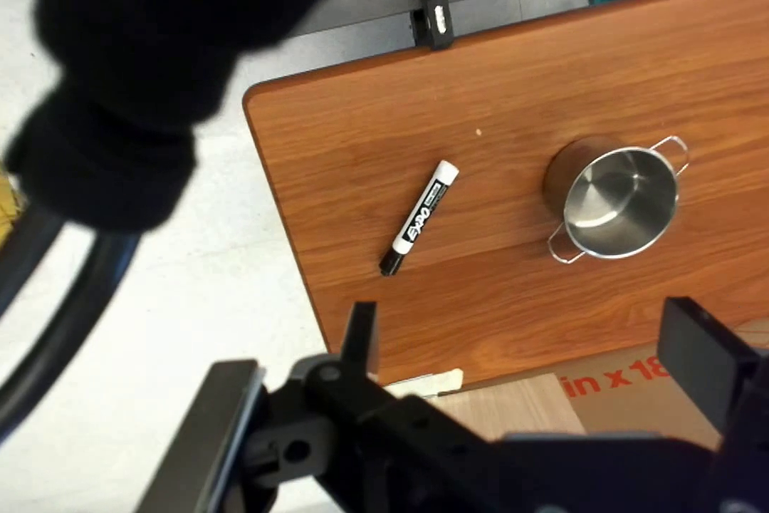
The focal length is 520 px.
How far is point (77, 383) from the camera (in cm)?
140.3
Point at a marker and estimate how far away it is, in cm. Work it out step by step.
Position in the image: (419, 219)
Edge pixels: (382, 274), (451, 163)
Apparent size = sqrt((451 - 382)^2 + (274 - 163)^2) = 131 px
Physical size ≈ 12.4 cm
Depth = focal length * physical size / apparent size = 520 * 12.4 / 131 = 49.2 cm
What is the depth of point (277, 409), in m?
0.110
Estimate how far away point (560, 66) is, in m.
0.439
